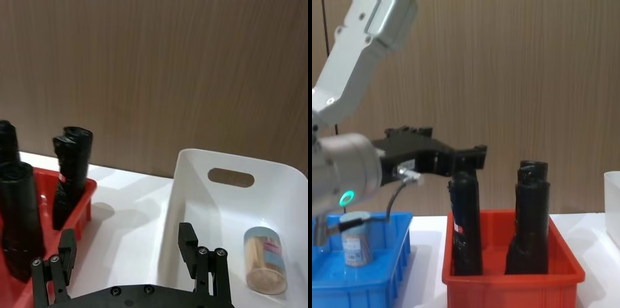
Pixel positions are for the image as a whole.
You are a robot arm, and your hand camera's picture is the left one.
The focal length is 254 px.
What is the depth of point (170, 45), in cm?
45.5
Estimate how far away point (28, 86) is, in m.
0.566
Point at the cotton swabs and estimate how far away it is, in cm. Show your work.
Pixel: (264, 260)
Endpoints: (263, 227), (267, 294)
Apparent span = sqrt((267 - 263)**2 + (294 - 227)**2) = 67 px
Actual span ~ 8.7 cm
Distance from the camera = focal length * actual span / apparent span = 254 * 8.7 / 67 = 33.0 cm
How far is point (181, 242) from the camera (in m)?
0.150
